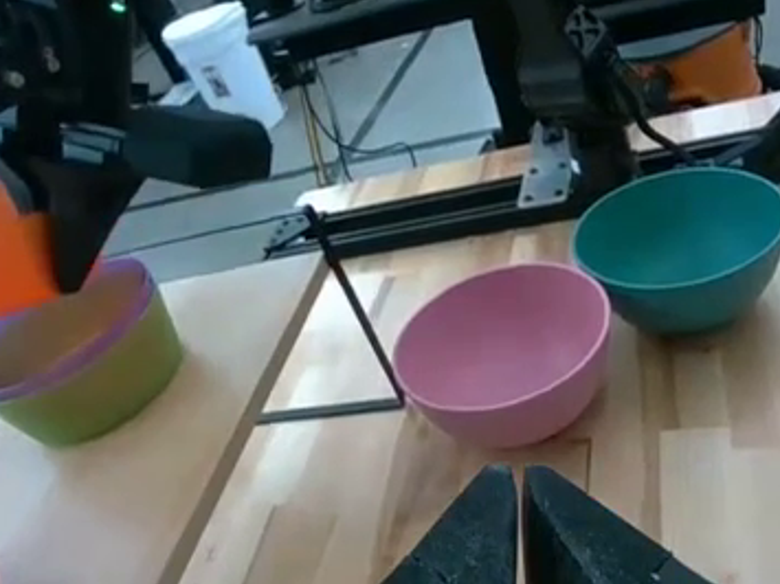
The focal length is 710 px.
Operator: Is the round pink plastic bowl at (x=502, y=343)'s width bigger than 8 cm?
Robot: yep
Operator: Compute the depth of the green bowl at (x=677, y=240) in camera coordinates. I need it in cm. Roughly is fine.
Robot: 57
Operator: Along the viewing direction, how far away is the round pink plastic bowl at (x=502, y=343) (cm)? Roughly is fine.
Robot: 54
